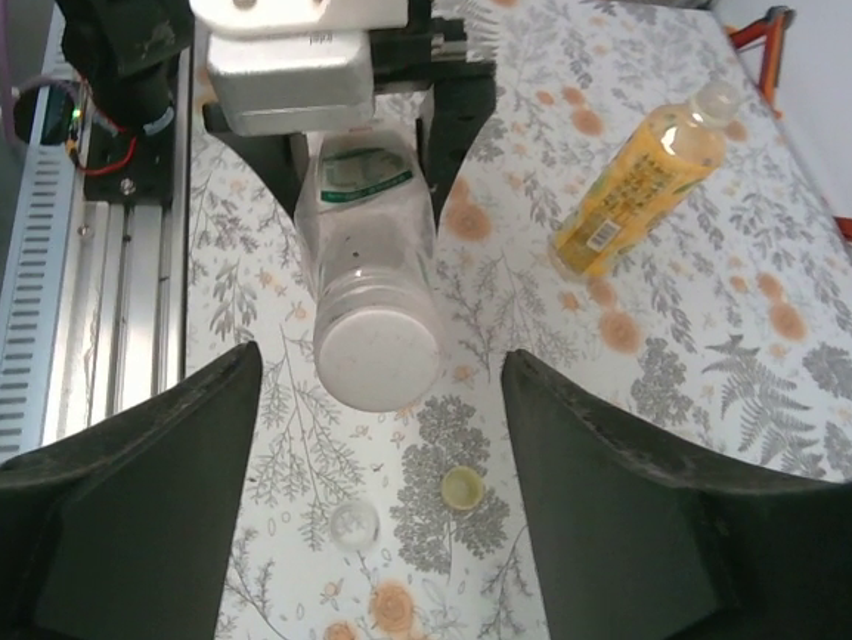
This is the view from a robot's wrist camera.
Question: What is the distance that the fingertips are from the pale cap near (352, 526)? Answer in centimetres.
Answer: 30.0

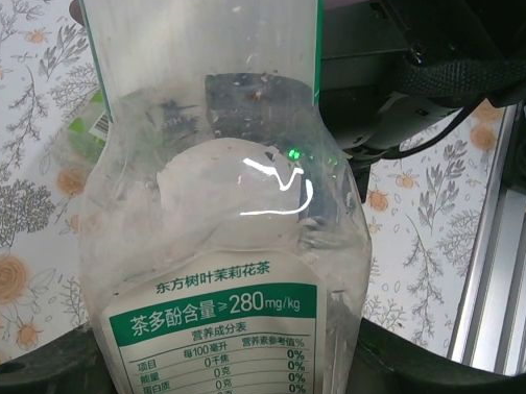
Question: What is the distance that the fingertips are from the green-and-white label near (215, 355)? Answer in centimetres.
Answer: 7.1

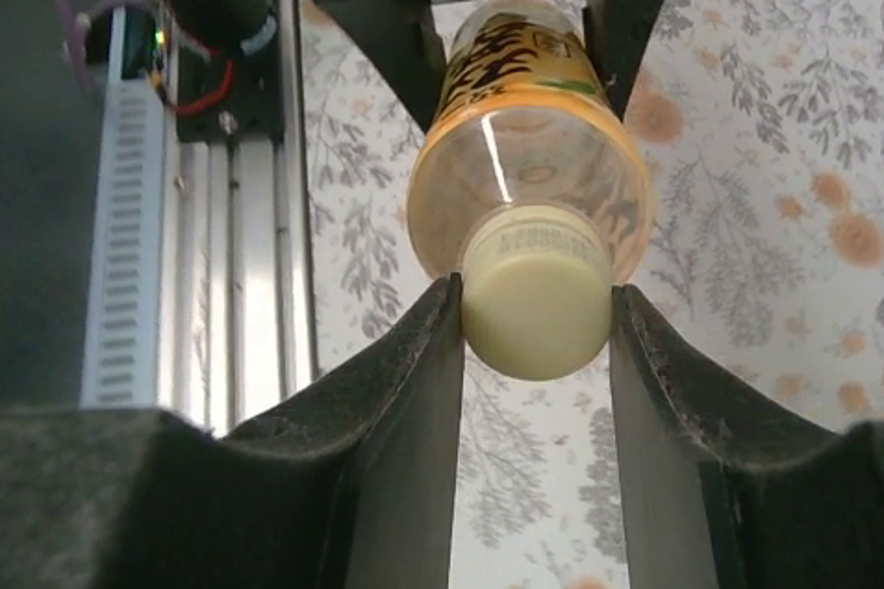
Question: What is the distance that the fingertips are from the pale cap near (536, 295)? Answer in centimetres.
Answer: 1.1

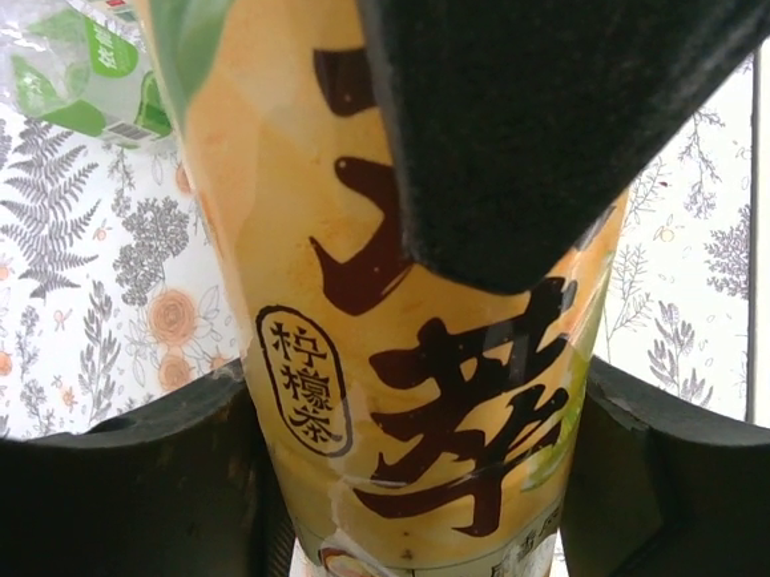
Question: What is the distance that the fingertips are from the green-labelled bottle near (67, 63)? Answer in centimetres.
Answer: 27.4

